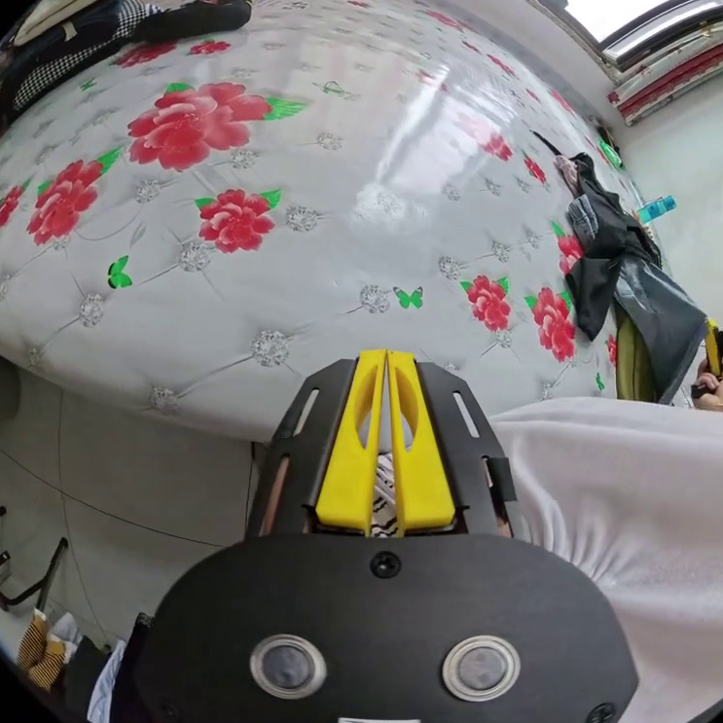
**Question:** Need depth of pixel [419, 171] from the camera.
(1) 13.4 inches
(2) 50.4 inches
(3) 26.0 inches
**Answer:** 1

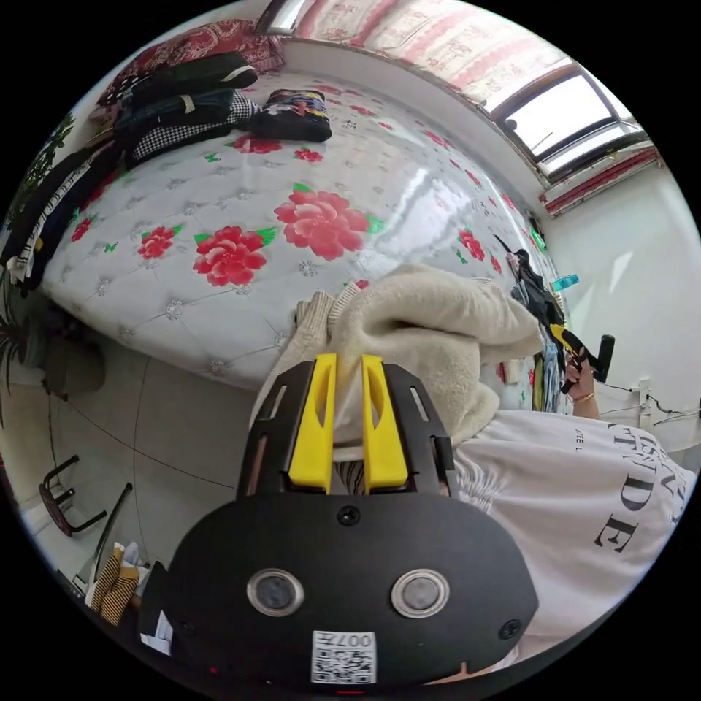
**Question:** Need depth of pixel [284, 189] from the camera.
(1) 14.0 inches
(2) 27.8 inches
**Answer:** 1

